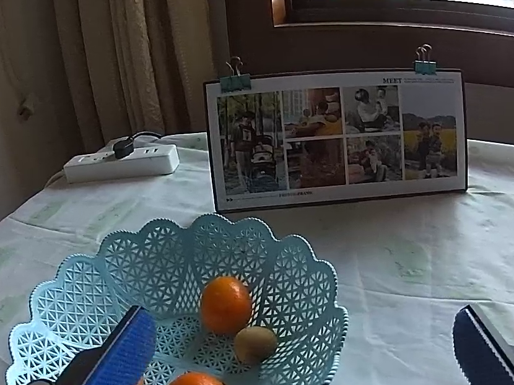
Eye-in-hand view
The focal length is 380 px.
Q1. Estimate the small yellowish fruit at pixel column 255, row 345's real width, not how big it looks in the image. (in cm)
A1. 2.7 cm

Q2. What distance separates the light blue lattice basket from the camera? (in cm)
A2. 29.2 cm

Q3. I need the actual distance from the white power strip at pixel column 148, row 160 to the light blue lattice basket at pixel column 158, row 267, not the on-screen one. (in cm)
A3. 26.2 cm

